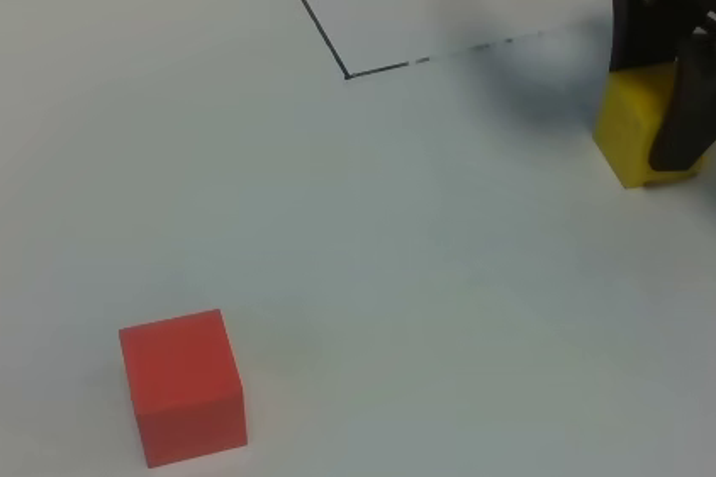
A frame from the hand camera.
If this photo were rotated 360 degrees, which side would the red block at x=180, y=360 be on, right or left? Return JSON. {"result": "left"}
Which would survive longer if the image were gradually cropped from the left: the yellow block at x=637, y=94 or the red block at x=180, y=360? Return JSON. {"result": "the yellow block"}
